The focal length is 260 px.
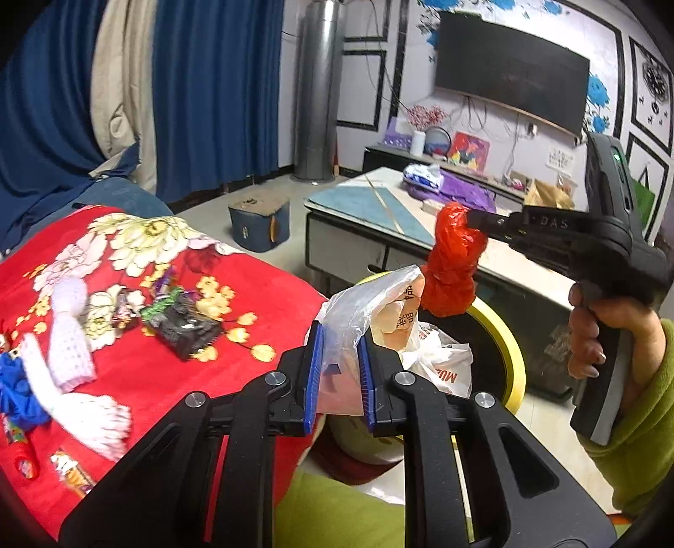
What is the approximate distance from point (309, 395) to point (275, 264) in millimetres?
1217

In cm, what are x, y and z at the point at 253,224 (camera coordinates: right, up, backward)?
(-41.4, 22.0, -122.6)

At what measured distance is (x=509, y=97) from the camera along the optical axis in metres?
1.269

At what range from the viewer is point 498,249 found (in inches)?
27.55

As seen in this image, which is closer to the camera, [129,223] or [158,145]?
[129,223]

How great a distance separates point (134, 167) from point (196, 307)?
145.3 cm

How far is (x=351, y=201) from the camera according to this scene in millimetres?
865

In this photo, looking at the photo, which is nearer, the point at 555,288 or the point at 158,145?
the point at 555,288

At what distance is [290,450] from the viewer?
15.4cm

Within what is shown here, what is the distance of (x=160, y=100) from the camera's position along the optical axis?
1108mm

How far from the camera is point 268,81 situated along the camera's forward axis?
1632 mm

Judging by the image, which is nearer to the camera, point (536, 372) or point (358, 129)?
point (536, 372)

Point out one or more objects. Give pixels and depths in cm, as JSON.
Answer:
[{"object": "red floral bedspread", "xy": [252, 287], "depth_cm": 25.3}, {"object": "dark packet", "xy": [185, 326], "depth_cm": 17.6}, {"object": "small blue box", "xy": [259, 223], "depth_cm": 122.5}]

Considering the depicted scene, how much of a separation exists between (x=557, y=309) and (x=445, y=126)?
174.7 centimetres

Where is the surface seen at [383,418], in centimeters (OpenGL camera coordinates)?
(1.3, -4.2, -6.4)

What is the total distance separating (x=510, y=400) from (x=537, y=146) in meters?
2.011

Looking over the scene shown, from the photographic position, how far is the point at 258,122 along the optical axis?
179.2cm

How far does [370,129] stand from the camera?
6.920 feet
